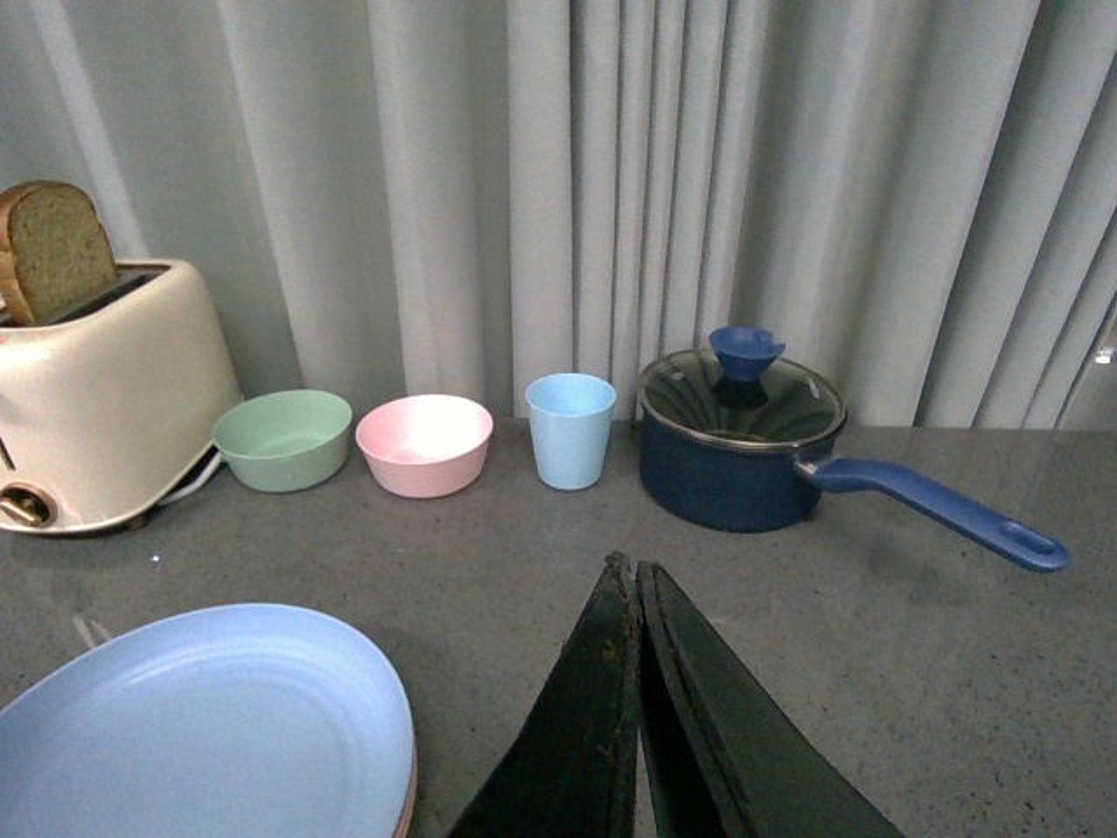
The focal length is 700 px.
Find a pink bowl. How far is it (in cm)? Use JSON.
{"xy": [424, 444], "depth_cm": 65.2}
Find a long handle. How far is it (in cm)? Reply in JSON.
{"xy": [1006, 536], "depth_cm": 40.9}
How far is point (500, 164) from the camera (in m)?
0.62
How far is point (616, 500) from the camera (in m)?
0.59
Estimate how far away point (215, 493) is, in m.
0.60
